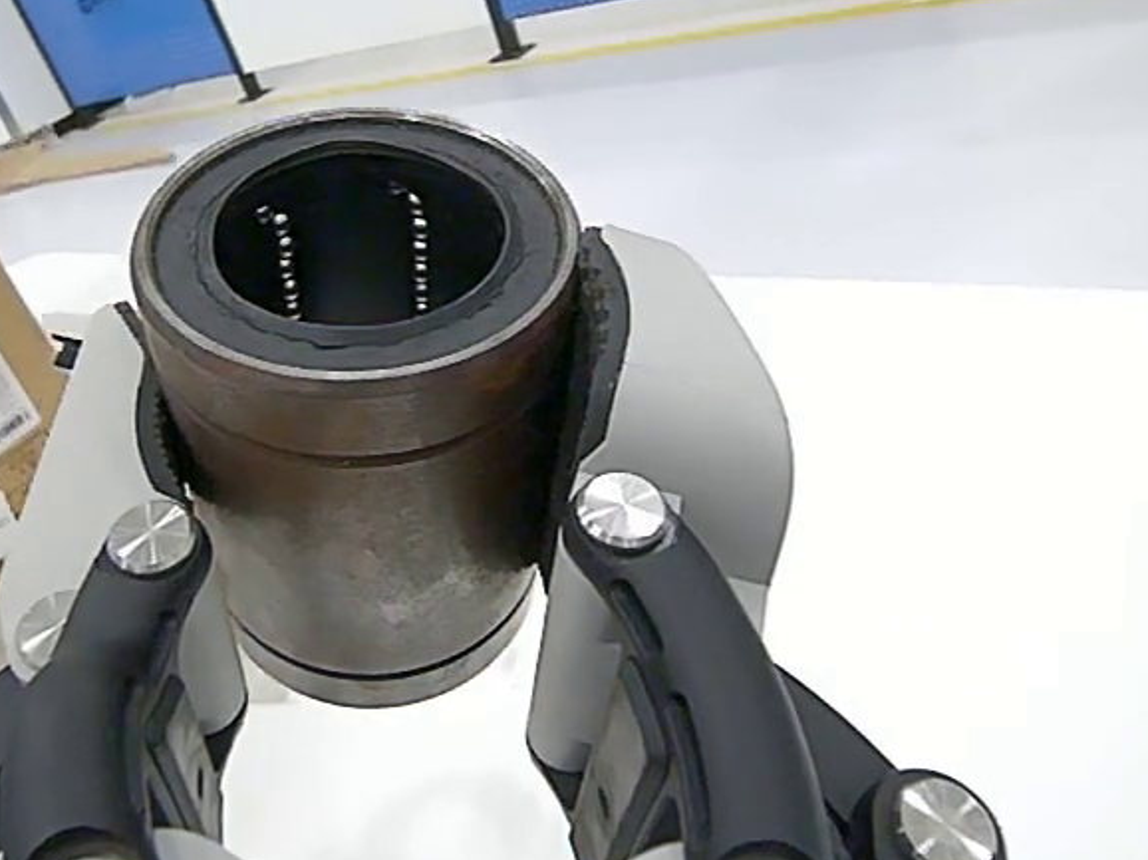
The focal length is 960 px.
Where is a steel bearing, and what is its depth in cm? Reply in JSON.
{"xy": [354, 453], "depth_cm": 9.6}
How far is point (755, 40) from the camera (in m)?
2.772
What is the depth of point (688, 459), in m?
0.093
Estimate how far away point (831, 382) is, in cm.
36.8
